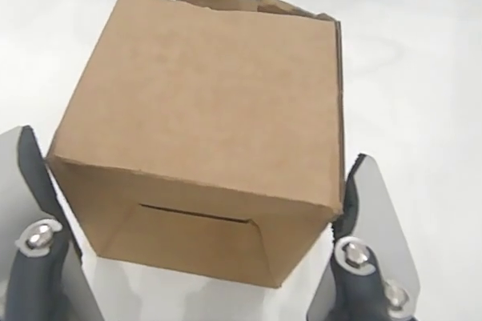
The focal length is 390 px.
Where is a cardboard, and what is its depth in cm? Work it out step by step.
Pixel: (194, 151)
Edges: (72, 96), (344, 169)
Apparent size = √((344 − 72)² + (169 − 96)²) = 282 px
Physical size ≈ 7.8 cm
Distance = focal length × physical size ÷ apparent size = 390 × 7.8 ÷ 282 = 10.8 cm
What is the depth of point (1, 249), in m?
0.087
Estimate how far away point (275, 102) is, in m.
0.110
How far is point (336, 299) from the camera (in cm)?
8.1
